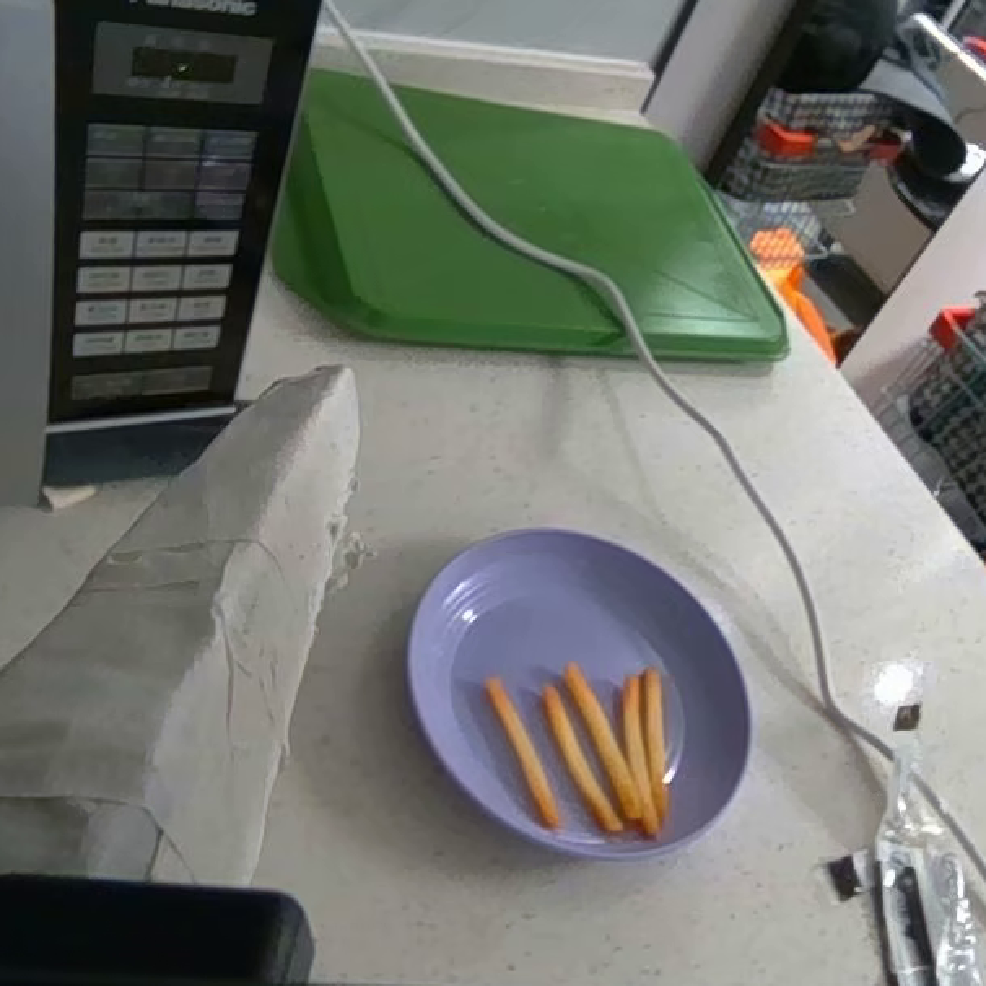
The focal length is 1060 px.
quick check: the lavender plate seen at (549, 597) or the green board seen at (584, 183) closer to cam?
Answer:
the lavender plate
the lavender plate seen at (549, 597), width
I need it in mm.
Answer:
about 194 millimetres
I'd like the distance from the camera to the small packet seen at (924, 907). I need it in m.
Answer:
about 0.580 metres
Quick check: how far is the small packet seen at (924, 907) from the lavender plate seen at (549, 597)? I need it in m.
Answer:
about 0.270 metres
